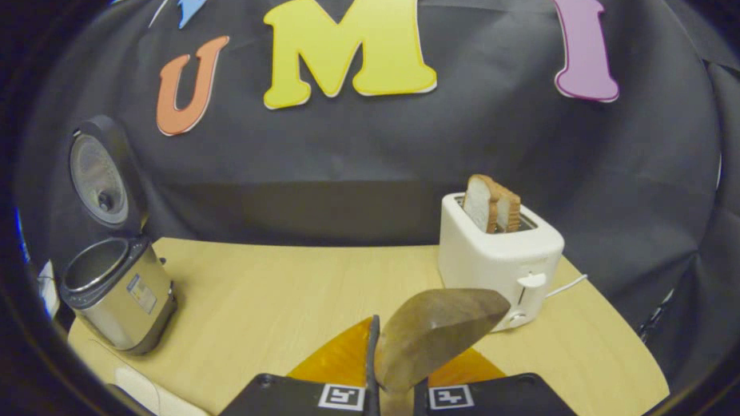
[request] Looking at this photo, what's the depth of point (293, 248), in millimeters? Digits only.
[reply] 562
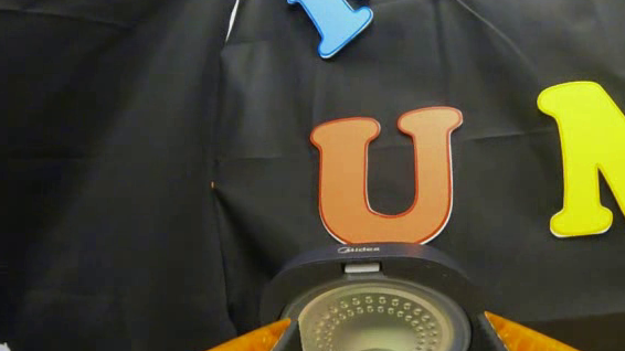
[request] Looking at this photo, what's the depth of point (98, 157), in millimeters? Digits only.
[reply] 698
